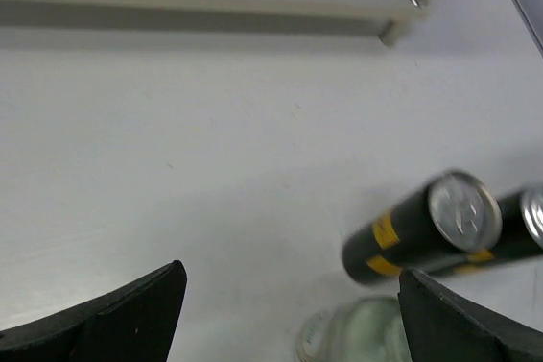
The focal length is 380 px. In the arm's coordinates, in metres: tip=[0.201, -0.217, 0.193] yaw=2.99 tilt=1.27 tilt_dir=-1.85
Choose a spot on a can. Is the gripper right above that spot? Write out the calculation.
Can: pixel (451, 218)
Spot straight below the gripper: (217, 324)
Offset right in the image ≈ 0.119 m
Offset up in the image ≈ 0.057 m
Image right, in the arm's axes = (cos(yaw), sin(yaw)) = (cos(2.99), sin(2.99)) = (-0.989, 0.151)
Image up, in the arm's axes = (-sin(yaw), cos(yaw)) = (-0.151, -0.989)
Move = offset right × image right + offset up × image up = 0.119 × (-0.989, 0.151) + 0.057 × (-0.151, -0.989) = (-0.126, -0.038) m
Goal = tip + move = (0.201, -0.217) + (-0.126, -0.038) = (0.075, -0.255) m
Distance to move = √((-0.126)² + (-0.038)²) = 0.132 m
Lined up (within 0.02 m)? 0.132 ≥ 0.02, so no
